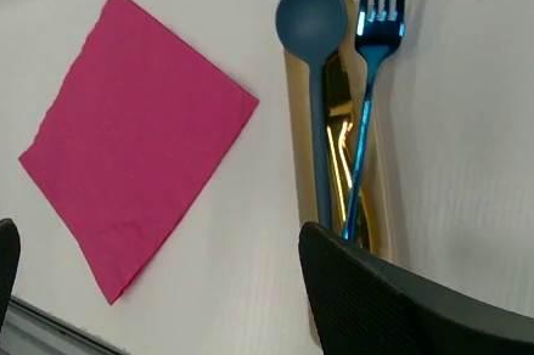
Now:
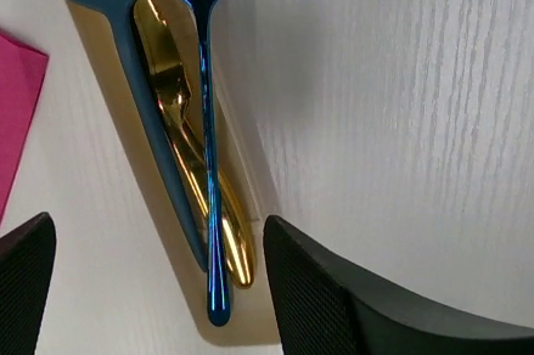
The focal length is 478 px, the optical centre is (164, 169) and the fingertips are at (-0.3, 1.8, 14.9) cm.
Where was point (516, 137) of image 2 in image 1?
out of view
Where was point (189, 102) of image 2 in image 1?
[352, 135]
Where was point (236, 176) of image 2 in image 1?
[376, 208]
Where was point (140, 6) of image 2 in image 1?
[333, 62]
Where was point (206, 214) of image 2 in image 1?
[343, 227]
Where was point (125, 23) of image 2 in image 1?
[319, 69]
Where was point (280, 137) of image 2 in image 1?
[419, 187]
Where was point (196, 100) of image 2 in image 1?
[356, 128]
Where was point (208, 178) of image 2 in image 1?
[351, 191]
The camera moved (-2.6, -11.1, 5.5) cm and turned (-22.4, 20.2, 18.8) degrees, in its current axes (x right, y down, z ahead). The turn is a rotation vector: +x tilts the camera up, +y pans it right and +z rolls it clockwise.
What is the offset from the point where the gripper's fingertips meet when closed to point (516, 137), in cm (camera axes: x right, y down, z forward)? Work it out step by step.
In image 1: out of view, so can't triangulate
Depth ~ 17.6 cm
Right of the camera = (x - centre x) * depth / focal length = (516 - 164) * 17.6 / 478 = 13.0 cm
Down from the camera = (y - centre y) * depth / focal length = (137 - 169) * 17.6 / 478 = -1.2 cm
Offset = (right, down, depth) - fingertips = (13.0, -1.2, 17.6) - (-0.3, 1.8, 14.9) = (13.3, -3.0, 2.7) cm
Between the fingers? no
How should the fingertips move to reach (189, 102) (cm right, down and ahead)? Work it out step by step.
In image 1: (352, 135)
Lens distortion: small
Without the rotation = (352, 135) rotated by (22.4, -20.2, -18.8) degrees = (133, -95)
Parallax in y = -95 - 102 = -197 px
Pixels from centre = -95 - 169 = -264 px
Depth = (focal length * move down - pixels from centre * move ahead) / parallax = (478 * (-11.1) - (-264) * 5.5) / (-197) = (-5305.8 - (-1452)) / (-197) = -3853.8 / (-197) = 19.6 cm
Right of the camera = (x - centre x) * depth / focal length = (189 - 164) * 19.6 / 478 = 1.0 cm
Down from the camera = (y - centre y) * depth / focal length = (102 - 169) * 19.6 / 478 = -2.7 cm
Offset = (right, down, depth) - fingertips = (1.0, -2.7, 19.6) - (-0.3, 1.8, 14.9) = (1.3, -4.5, 4.7) cm
Between the fingers? no
